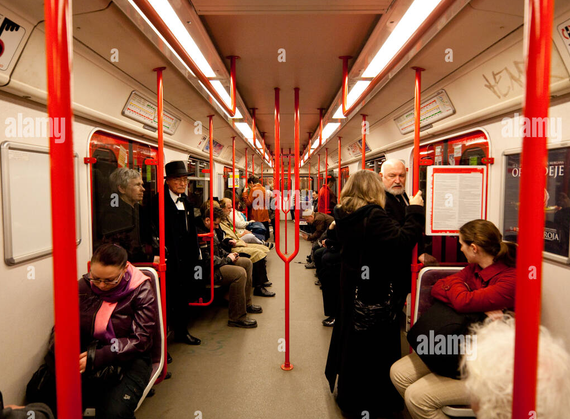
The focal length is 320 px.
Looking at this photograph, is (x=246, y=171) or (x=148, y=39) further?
(x=246, y=171)

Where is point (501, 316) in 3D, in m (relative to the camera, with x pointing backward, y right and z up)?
(-1.86, 1.28, -0.64)

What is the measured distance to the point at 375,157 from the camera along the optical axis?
20.3ft

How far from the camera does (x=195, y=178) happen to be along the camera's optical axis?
6142mm

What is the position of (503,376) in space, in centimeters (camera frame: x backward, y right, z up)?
(-113, 80, -61)

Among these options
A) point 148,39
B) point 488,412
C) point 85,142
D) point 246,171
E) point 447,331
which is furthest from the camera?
point 246,171

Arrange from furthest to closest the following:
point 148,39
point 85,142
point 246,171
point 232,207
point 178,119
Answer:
1. point 246,171
2. point 232,207
3. point 178,119
4. point 85,142
5. point 148,39

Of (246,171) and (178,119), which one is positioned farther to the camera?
(246,171)

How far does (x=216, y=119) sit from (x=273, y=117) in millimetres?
1126

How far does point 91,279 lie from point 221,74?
86.5 inches

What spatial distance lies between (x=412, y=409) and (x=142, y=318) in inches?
73.7

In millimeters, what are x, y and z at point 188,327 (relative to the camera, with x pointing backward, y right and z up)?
(-4190, -1304, -1599)

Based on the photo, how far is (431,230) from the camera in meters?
2.61

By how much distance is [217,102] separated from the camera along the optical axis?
4083 mm

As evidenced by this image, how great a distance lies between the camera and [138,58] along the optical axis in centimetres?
267

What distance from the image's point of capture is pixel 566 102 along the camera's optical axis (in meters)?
2.14

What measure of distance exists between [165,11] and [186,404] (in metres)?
2.94

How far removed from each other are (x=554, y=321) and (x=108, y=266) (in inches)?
121

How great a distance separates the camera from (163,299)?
2.65 m

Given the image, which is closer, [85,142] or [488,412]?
[488,412]

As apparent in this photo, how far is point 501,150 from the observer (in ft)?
9.85

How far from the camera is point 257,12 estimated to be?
2.09 meters

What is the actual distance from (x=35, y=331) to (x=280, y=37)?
9.54 ft
